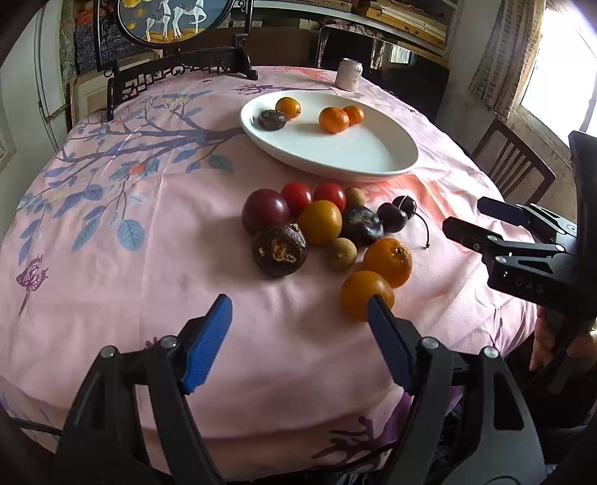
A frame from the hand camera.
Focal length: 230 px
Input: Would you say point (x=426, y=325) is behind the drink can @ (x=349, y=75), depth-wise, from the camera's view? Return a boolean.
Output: false
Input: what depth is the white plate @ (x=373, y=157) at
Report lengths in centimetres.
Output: approximately 29.1 centimetres
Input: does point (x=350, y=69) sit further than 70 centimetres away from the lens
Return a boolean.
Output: false
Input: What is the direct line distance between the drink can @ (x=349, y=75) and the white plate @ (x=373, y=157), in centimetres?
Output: approximately 37.1 centimetres
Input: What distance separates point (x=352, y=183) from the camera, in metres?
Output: approximately 0.254 metres
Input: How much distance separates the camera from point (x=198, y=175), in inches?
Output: approximately 8.9 inches
